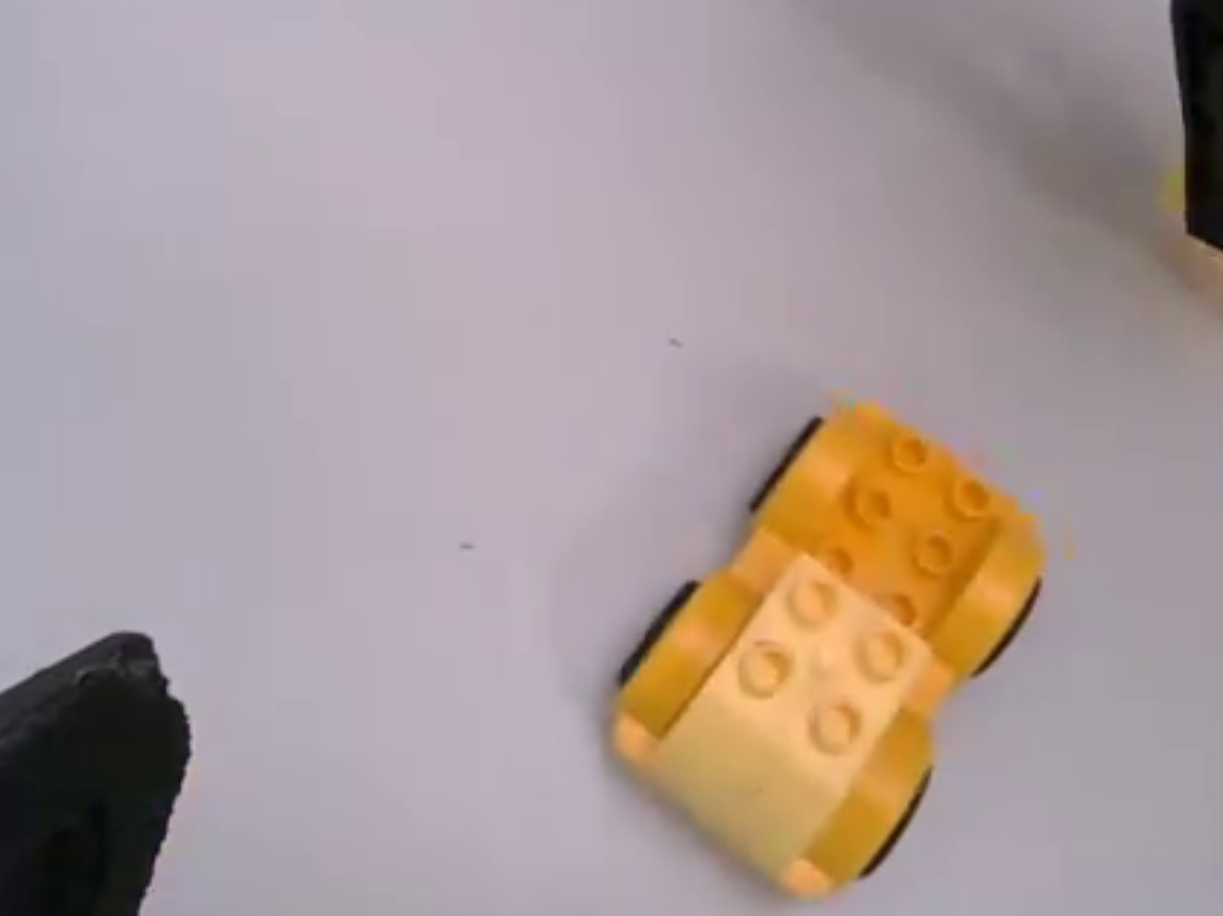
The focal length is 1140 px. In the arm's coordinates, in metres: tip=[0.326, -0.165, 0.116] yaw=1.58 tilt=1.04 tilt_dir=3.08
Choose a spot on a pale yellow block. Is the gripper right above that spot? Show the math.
Pale yellow block: pixel (760, 759)
Where the gripper would land: (627, 896)
Offset right in the picture ≈ 0.021 m
Offset up in the picture ≈ 0.019 m
Picture right, in the arm's axes = (cos(yaw), sin(yaw)) = (cos(1.58), sin(1.58)) = (-0.009, 1.000)
Picture up, in the arm's axes = (-sin(yaw), cos(yaw)) = (-1.000, -0.009)
Move = offset right × picture right + offset up × picture up = 0.021 × (-0.009, 1.000) + 0.019 × (-1.000, -0.009) = (-0.019, 0.021) m
Goal = tip + move = (0.326, -0.165) + (-0.019, 0.021) = (0.307, -0.144) m
Distance to move = √((-0.019)² + 0.021²) = 0.028 m
Lined up (within 0.02 m)? 0.028 ≥ 0.02, so no
